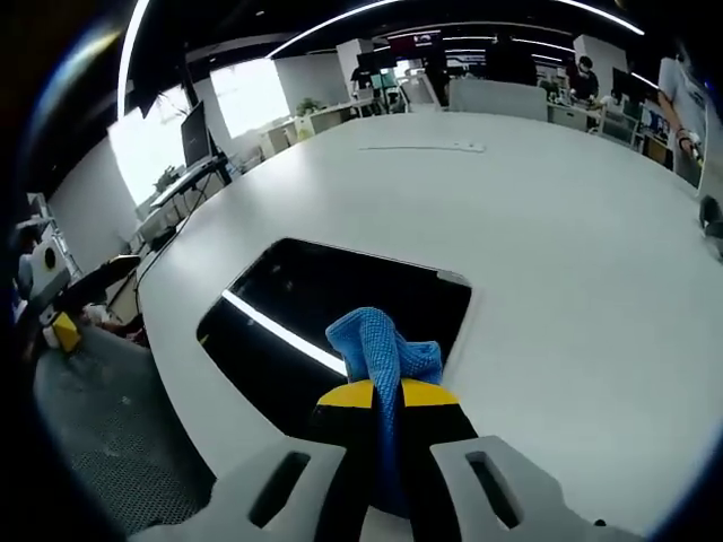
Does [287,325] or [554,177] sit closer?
[287,325]

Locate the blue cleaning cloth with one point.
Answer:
(382, 352)

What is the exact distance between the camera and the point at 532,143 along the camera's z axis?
0.409m

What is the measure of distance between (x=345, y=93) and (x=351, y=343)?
20.901ft

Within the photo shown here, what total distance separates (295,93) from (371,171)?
5428 millimetres

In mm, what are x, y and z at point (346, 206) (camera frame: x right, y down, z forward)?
(-39, -93, 310)

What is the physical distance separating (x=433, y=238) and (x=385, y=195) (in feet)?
0.389

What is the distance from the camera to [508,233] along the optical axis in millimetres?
205

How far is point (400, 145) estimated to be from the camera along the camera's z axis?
49.4 cm

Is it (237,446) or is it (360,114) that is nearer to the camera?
(237,446)

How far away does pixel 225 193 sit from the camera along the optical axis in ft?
1.958

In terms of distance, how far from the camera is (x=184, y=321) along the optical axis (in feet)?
0.708

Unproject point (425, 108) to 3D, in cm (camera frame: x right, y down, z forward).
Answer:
(45.5, -151.3, 175.7)

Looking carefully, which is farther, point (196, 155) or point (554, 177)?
point (196, 155)

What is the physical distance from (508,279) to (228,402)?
0.780ft

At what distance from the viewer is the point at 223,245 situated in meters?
0.325

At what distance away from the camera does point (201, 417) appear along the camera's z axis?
0.422ft

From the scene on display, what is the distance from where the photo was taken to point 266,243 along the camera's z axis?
0.287 metres

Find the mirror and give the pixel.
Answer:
(305,322)
